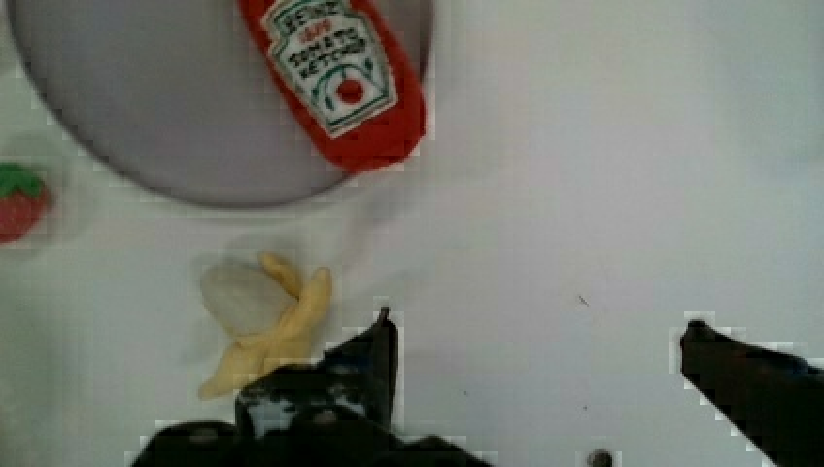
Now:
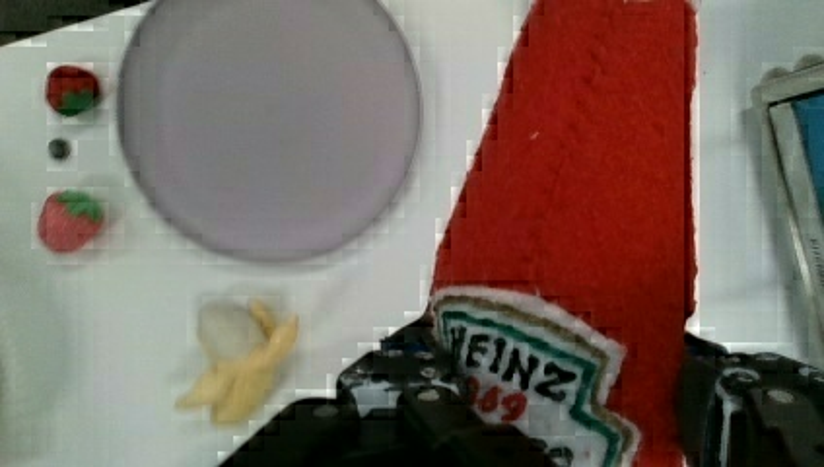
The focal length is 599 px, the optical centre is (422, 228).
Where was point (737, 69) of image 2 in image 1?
[746, 80]
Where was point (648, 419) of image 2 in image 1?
moved
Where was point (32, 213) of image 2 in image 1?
out of view
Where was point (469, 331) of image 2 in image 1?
moved
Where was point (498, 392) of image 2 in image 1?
moved
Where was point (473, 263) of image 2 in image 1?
moved
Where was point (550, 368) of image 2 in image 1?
moved
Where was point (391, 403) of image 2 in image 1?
on the gripper
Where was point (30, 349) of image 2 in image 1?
out of view
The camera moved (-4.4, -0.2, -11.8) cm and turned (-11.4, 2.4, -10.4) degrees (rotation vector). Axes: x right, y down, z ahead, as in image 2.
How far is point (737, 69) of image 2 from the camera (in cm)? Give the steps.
Same point in image 1: (746, 80)
Lens distortion: small
With the camera's turn undone = (746, 80) rotated by (11.4, -2.4, 10.4) degrees = (766, 14)
Disparity in y = 14 - 69 = -55 px
Pixels from centre = 14 - 228 = -214 px
Depth = (focal length · move down - pixels from centre · move ahead) / disparity = (599 · (-0.2) - (-214) · (-11.8)) / (-55) = (-119.8 - 2525.2) / (-55) = -2645 / (-55) = 48.1 cm
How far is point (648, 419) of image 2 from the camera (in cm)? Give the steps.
Same point in image 1: it moved, so can't triangulate
Depth by eye ≈ 14.1 cm
